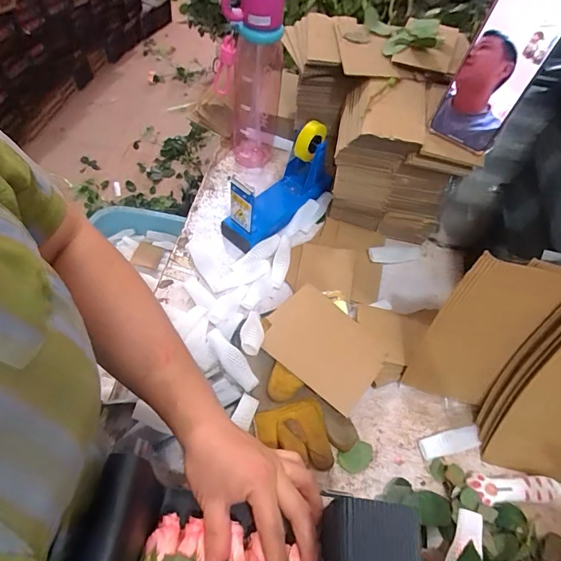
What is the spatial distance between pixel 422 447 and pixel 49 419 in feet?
1.355

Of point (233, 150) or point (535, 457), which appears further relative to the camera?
point (233, 150)

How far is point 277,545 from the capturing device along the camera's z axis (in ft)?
0.956

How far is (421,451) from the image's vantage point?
0.460m

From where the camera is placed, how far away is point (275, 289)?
560mm

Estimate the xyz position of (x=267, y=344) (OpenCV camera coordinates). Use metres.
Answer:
(-0.016, 0.080, 0.484)

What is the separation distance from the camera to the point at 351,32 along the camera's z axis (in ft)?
1.949

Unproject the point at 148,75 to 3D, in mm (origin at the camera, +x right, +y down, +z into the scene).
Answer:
(-808, -1256, 2390)

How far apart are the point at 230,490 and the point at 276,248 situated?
1.156 feet

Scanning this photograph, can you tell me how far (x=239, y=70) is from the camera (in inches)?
21.78

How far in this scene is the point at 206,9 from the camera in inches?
76.15

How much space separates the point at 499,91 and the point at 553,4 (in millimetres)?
86

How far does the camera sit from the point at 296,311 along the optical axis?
1.673 ft

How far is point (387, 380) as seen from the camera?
1.609 ft

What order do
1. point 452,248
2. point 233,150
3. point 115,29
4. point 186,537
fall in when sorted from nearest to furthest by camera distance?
point 186,537 < point 452,248 < point 233,150 < point 115,29

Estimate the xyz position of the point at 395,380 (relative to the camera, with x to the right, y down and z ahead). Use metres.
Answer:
(0.146, 0.127, 0.496)

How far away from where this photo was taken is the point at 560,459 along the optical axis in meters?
0.445

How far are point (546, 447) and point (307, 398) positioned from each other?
0.274 m

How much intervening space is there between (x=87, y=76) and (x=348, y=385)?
7.585ft

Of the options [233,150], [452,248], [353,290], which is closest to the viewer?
[353,290]

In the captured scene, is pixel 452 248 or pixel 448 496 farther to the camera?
pixel 452 248

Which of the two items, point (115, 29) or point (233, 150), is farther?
point (115, 29)

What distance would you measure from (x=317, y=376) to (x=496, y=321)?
0.206m
